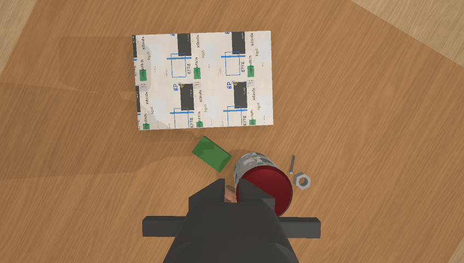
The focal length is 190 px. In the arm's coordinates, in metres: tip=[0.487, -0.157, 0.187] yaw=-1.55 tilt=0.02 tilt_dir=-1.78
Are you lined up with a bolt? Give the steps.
Bolt: at (291, 165)
Where the gripper would land: (230, 152)
Error right in the image ≈ 0.114 m
Error up in the image ≈ -0.021 m
Image right, in the arm's axes = (cos(yaw), sin(yaw)) = (cos(-1.55), sin(-1.55)) = (0.021, -1.000)
Image up, in the arm's axes = (-sin(yaw), cos(yaw)) = (1.000, 0.021)
Move = error right × image right + error up × image up = 0.114 × (0.021, -1.000) + (-0.021) × (1.000, 0.021) = (-0.019, -0.114) m
Goal = tip + move = (0.487, -0.157) + (-0.019, -0.114) = (0.468, -0.271) m
Distance to move = √((-0.019)² + (-0.114)²) = 0.116 m
Lined up (within 0.02 m)? 0.116 ≥ 0.02, so no
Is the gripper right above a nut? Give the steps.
Nut: at (305, 183)
Where the gripper would land: (230, 152)
Error right in the image ≈ 0.139 m
Error up in the image ≈ -0.056 m
Image right, in the arm's axes = (cos(yaw), sin(yaw)) = (cos(-1.55), sin(-1.55)) = (0.021, -1.000)
Image up, in the arm's axes = (-sin(yaw), cos(yaw)) = (1.000, 0.021)
Move = error right × image right + error up × image up = 0.139 × (0.021, -1.000) + (-0.056) × (1.000, 0.021) = (-0.053, -0.140) m
Goal = tip + move = (0.487, -0.157) + (-0.053, -0.140) = (0.434, -0.297) m
Distance to move = √((-0.053)² + (-0.140)²) = 0.150 m
Lined up (within 0.02 m)? 0.150 ≥ 0.02, so no
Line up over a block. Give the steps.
Block: at (212, 154)
Where the gripper would land: (230, 152)
Error right in the image ≈ -0.032 m
Error up in the image ≈ 0.000 m
Image right, in the arm's axes = (cos(yaw), sin(yaw)) = (cos(-1.55), sin(-1.55)) = (0.021, -1.000)
Image up, in the arm's axes = (-sin(yaw), cos(yaw)) = (1.000, 0.021)
Move = error right × image right + error up × image up = -0.032 × (0.021, -1.000) + 0.000 × (1.000, 0.021) = (-0.001, 0.032) m
Goal = tip + move = (0.487, -0.157) + (-0.001, 0.032) = (0.486, -0.125) m
Distance to move = √((-0.001)² + 0.032²) = 0.032 m
Lined up to begin with (within 0.02 m)? 0.032 ≥ 0.02, so no
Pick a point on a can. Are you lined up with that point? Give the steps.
Can: at (265, 179)
Where the gripper would land: (230, 152)
Error right in the image ≈ 0.044 m
Error up in the image ≈ -0.016 m
Image right, in the arm's axes = (cos(yaw), sin(yaw)) = (cos(-1.55), sin(-1.55)) = (0.021, -1.000)
Image up, in the arm's axes = (-sin(yaw), cos(yaw)) = (1.000, 0.021)
Move = error right × image right + error up × image up = 0.044 × (0.021, -1.000) + (-0.016) × (1.000, 0.021) = (-0.015, -0.044) m
Goal = tip + move = (0.487, -0.157) + (-0.015, -0.044) = (0.472, -0.201) m
Distance to move = √((-0.015)² + (-0.044)²) = 0.046 m
Lined up (within 0.02 m)? 0.046 ≥ 0.02, so no
